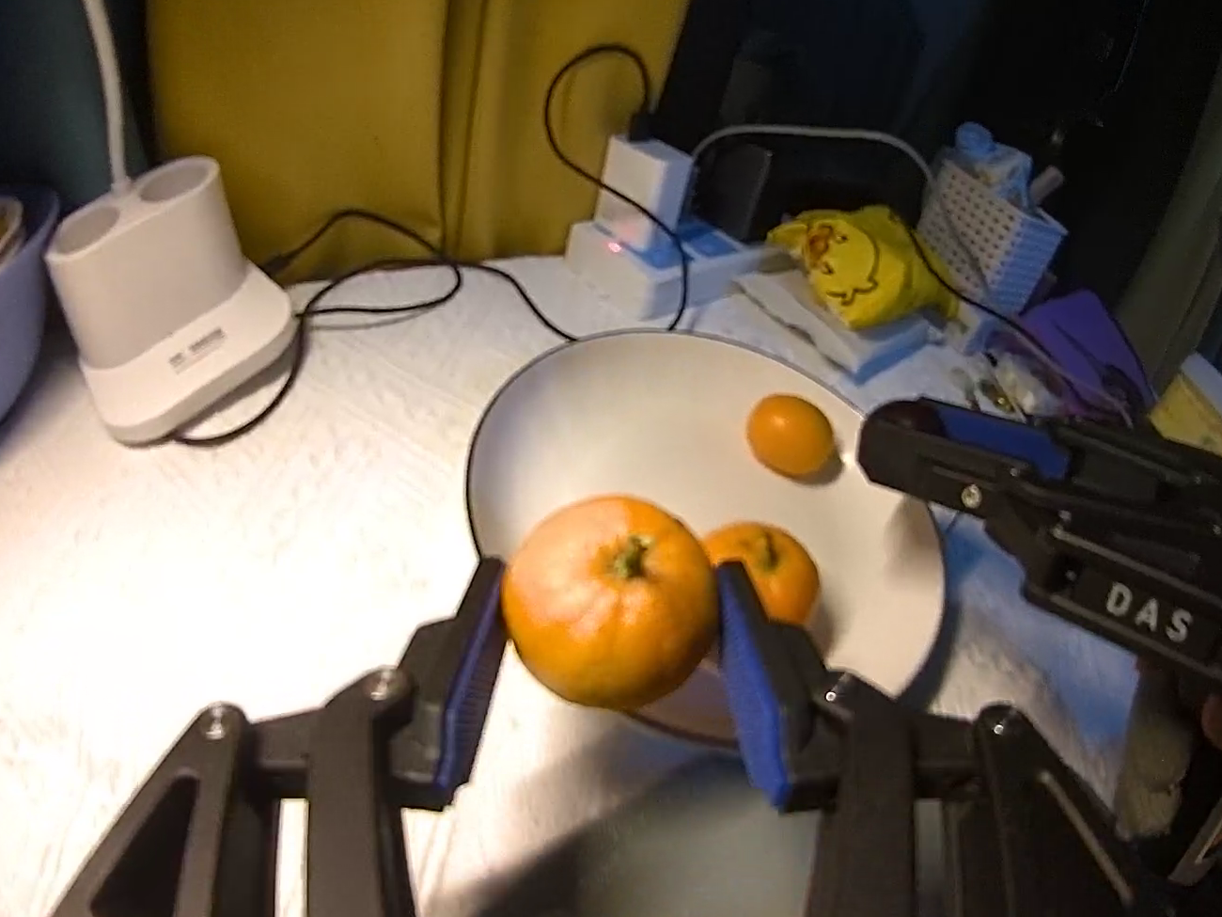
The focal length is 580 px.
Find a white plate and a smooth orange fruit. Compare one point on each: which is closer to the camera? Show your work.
White plate: at (640, 414), depth ≈ 23.9 cm
Smooth orange fruit: at (609, 588), depth ≈ 9.5 cm
Depths: 9.5 < 23.9
Answer: smooth orange fruit
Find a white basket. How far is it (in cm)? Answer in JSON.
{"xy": [1011, 244], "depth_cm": 34.0}
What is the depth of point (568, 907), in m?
0.112
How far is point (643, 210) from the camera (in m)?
0.290
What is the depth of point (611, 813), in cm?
13.4
